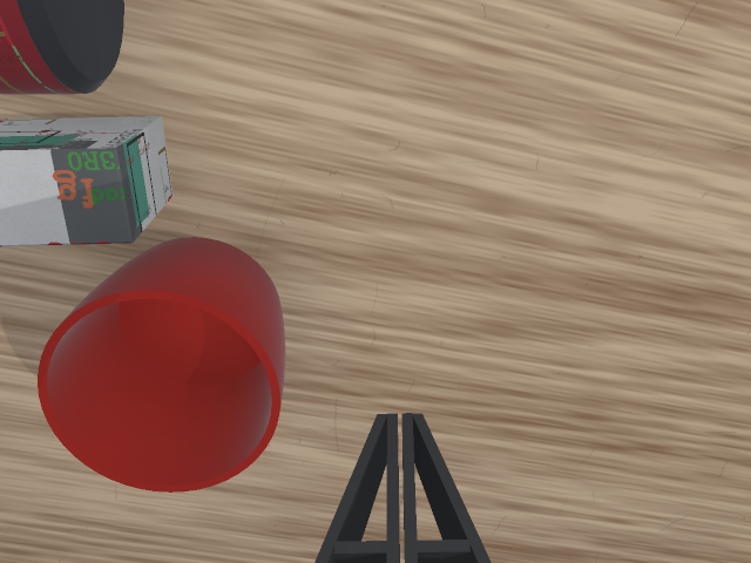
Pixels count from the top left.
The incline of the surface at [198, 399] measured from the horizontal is 82°.
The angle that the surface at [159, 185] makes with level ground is 90°.
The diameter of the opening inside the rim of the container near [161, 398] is 0.08 m.
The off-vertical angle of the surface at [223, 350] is 90°.
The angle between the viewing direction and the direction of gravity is 24°.
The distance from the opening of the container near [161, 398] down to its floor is 0.06 m.
